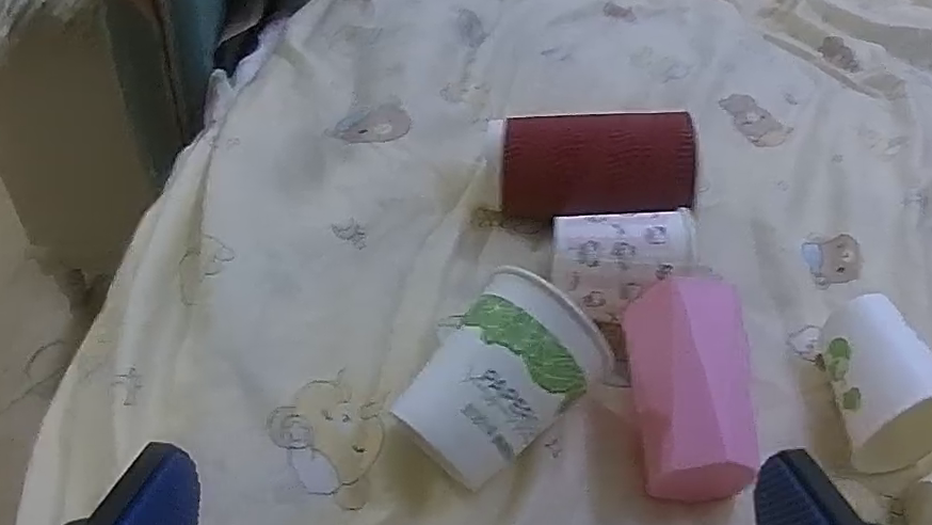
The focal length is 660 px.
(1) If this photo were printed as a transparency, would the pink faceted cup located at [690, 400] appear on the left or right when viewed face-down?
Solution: left
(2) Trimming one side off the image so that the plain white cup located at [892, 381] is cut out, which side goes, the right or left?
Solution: right
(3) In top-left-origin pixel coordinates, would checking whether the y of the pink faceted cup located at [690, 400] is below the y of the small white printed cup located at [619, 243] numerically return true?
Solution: no
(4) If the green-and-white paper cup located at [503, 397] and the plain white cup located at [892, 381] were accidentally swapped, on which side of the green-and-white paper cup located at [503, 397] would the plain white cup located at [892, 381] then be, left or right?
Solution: left
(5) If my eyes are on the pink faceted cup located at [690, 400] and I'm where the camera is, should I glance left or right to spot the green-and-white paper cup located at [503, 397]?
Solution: left
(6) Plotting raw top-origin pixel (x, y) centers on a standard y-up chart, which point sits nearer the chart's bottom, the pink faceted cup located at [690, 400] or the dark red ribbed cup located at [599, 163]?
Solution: the dark red ribbed cup
